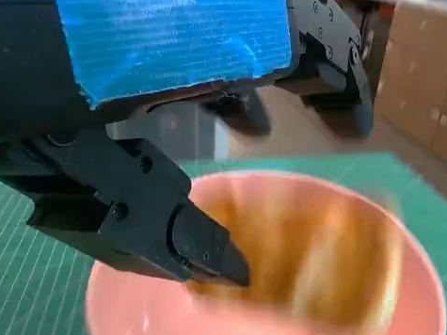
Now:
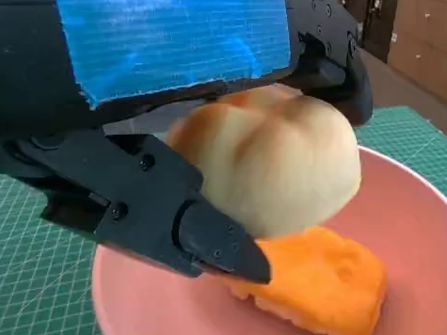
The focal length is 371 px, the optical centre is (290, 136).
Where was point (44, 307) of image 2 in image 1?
[32, 324]
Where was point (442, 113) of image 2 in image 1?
[424, 160]
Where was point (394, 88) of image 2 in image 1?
[379, 133]
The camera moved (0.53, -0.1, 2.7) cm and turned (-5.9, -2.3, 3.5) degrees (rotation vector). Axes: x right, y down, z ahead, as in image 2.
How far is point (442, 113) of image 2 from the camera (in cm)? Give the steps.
Same point in image 1: (424, 160)
Lens distortion: small
With the camera's turn undone = (424, 160) rotated by (5.9, 2.3, -3.5) degrees = (441, 113)
Parallax in x = 441 - 442 = -1 px, too small to triangulate
Depth by eye ~ 195.1 cm
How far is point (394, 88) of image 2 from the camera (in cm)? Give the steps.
Same point in image 1: (379, 133)
Lens distortion: small
With the camera's turn undone = (379, 133) rotated by (5.9, 2.3, -3.5) degrees = (394, 88)
Parallax in x = 394 - 394 = 0 px, too small to triangulate
Depth by eye ~ 221.4 cm
